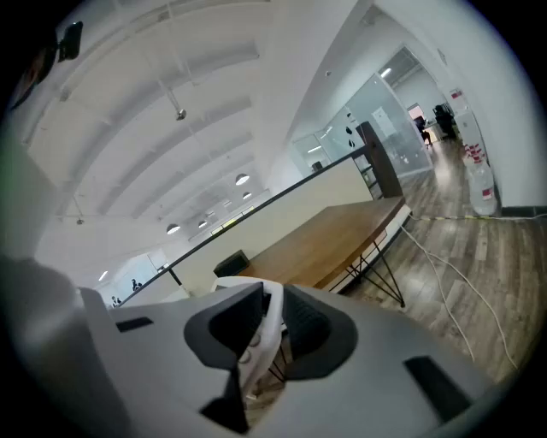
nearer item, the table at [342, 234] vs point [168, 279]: table at [342, 234]
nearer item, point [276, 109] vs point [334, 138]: point [276, 109]
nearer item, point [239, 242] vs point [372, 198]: point [239, 242]
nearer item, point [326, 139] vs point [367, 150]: point [367, 150]
